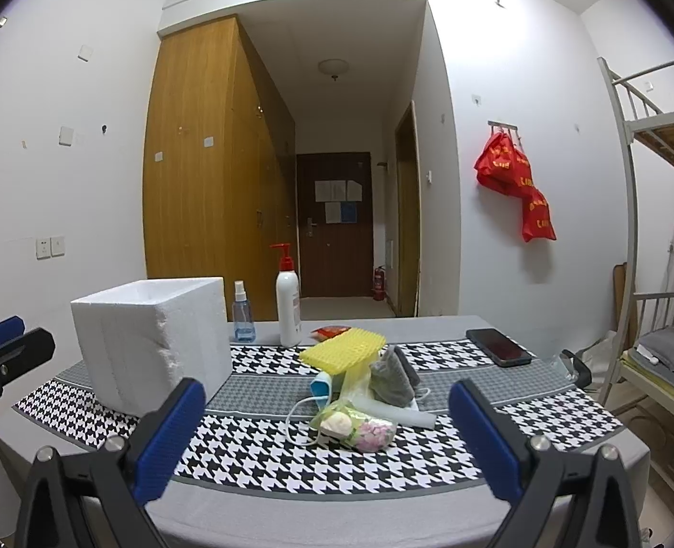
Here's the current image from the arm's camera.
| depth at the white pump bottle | 21.6 inches |
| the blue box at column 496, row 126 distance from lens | Not in frame |
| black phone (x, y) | column 498, row 346 |
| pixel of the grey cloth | column 390, row 375 |
